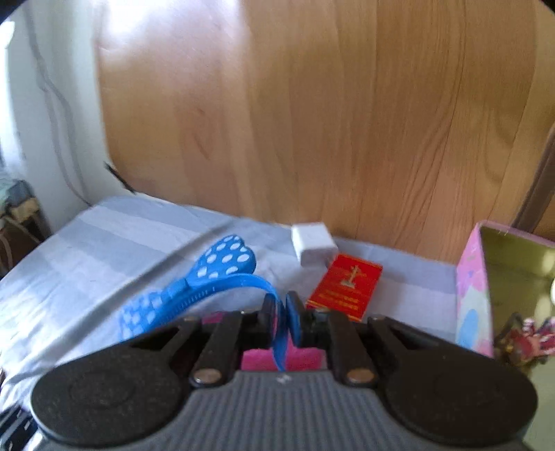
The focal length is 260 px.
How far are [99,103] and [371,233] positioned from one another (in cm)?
56.2

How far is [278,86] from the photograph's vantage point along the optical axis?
25.4cm

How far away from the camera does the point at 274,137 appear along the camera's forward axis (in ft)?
0.98

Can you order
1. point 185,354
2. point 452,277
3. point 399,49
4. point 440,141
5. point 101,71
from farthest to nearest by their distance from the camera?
point 101,71 → point 452,277 → point 440,141 → point 399,49 → point 185,354

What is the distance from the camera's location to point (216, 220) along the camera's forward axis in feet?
1.21

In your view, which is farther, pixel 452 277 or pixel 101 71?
pixel 101 71

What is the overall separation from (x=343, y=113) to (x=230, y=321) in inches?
9.78

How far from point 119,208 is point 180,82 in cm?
25.9

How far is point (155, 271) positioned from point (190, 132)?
0.659ft

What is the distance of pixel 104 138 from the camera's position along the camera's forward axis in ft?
1.41

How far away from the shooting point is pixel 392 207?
1.006ft

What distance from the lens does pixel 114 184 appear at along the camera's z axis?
495 millimetres

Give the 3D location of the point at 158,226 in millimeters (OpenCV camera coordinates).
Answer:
(-187, -16, 359)

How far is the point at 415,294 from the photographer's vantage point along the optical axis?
0.24 m

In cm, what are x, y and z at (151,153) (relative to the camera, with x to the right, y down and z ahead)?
(-22.8, -14.5, 39.5)

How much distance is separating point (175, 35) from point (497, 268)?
52.4 cm

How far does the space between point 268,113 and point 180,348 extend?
27.9 cm

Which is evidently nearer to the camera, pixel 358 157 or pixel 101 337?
pixel 101 337

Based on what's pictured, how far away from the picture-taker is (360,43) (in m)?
0.19

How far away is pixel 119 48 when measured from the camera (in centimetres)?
28.0

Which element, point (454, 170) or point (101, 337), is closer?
point (101, 337)

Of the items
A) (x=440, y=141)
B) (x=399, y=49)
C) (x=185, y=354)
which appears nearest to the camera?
(x=185, y=354)

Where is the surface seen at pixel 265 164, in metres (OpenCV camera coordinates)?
(-0.022, -0.094, 0.330)
